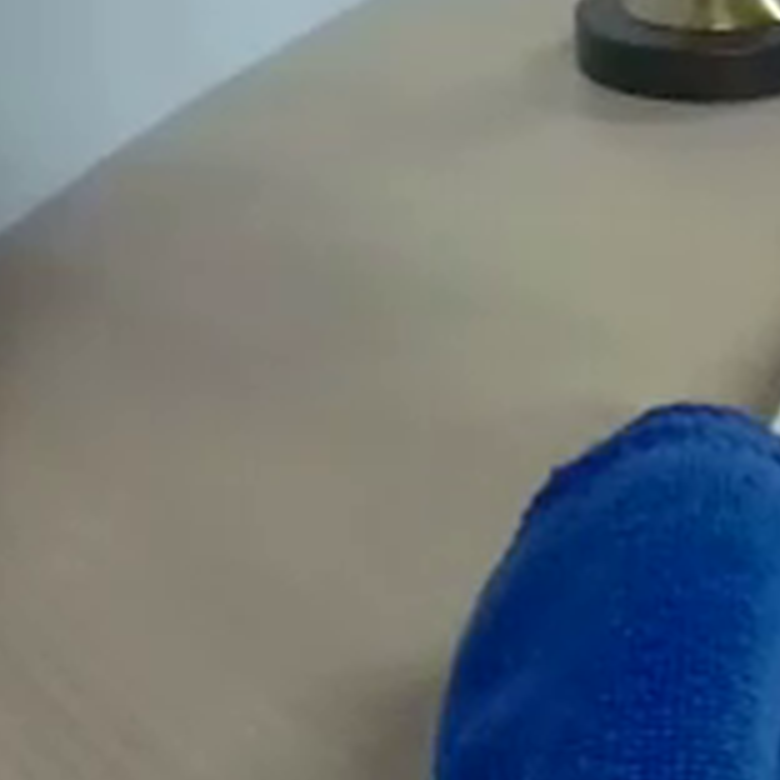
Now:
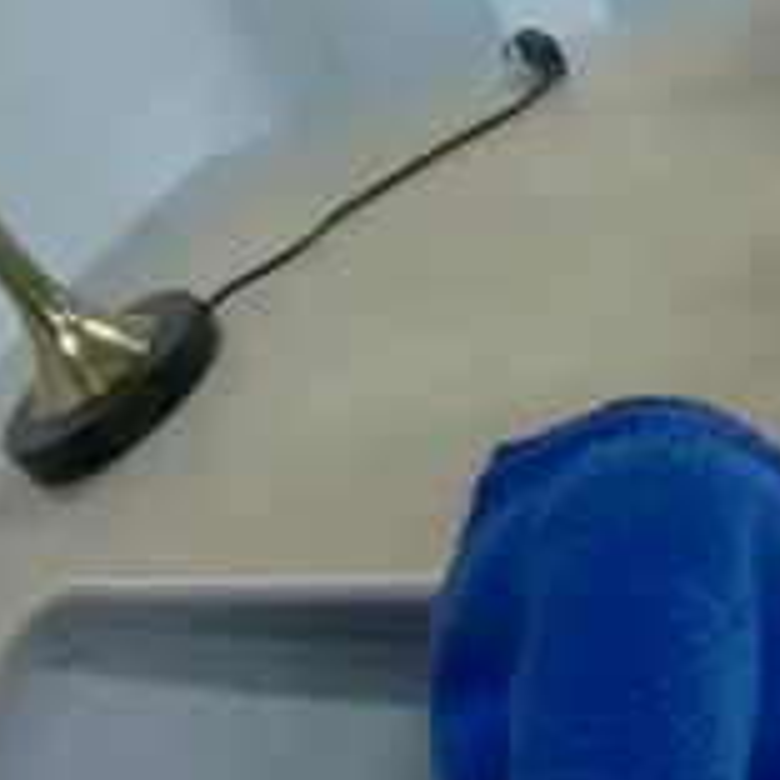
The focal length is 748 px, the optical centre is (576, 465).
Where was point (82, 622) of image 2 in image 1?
out of view
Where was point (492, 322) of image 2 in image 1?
out of view
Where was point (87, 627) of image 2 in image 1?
out of view
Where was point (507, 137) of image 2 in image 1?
out of view
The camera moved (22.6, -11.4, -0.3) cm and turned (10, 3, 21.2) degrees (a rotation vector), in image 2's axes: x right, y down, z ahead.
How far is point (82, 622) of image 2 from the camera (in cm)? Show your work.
In image 1: out of view, so can't triangulate
Depth ~ 20.7 cm
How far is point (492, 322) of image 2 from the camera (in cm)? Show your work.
In image 1: out of view, so can't triangulate
Depth ~ 29.3 cm
